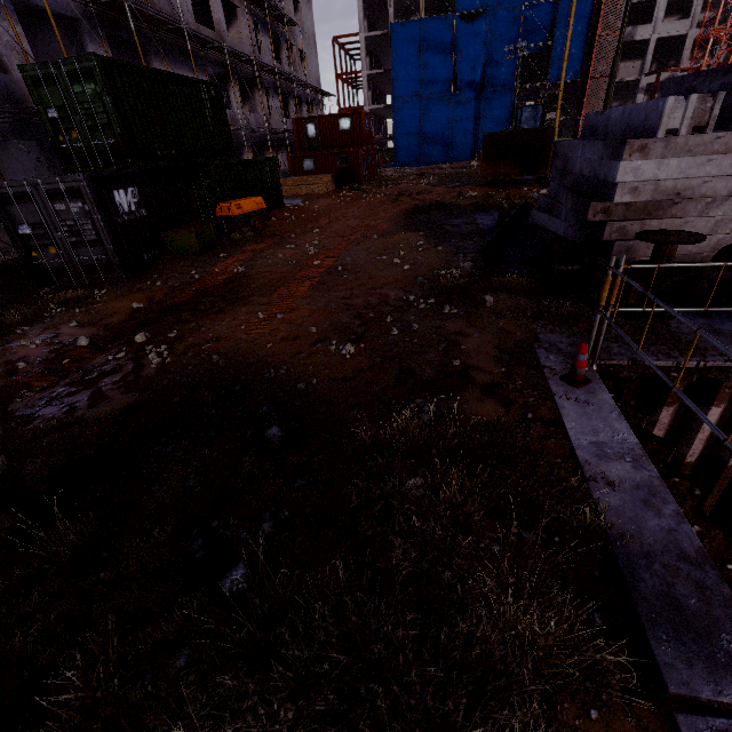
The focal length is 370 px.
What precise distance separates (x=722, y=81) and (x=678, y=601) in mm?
9424

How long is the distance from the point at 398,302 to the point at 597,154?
4.50 meters

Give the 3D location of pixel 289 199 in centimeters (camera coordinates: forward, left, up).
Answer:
(2392, 497, 1088)

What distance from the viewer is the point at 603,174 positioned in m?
6.45

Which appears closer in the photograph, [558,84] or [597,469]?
[597,469]

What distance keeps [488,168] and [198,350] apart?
21641mm

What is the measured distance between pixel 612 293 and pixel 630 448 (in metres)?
1.78

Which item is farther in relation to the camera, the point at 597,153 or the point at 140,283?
the point at 140,283

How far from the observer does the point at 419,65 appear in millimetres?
48281

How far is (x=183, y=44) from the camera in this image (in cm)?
1969

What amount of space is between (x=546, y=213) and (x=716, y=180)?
352cm

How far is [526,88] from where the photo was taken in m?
52.3

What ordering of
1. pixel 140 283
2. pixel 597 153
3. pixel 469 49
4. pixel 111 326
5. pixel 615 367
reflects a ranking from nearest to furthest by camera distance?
pixel 615 367 → pixel 597 153 → pixel 111 326 → pixel 140 283 → pixel 469 49

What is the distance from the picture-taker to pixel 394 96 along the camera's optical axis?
50406 millimetres

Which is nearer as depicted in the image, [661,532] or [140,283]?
[661,532]

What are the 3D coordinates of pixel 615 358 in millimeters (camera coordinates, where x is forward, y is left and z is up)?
(4754, -3246, 97)

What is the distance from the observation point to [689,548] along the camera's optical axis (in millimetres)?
2580

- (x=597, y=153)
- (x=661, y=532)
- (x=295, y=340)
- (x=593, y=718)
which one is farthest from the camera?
(x=597, y=153)

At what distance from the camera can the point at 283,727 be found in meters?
1.86

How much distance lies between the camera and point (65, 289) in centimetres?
930

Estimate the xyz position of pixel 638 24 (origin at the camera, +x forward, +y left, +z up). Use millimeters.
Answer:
(47250, -35216, 44075)

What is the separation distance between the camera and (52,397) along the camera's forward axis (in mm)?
5270

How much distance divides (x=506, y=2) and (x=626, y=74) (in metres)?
20.0
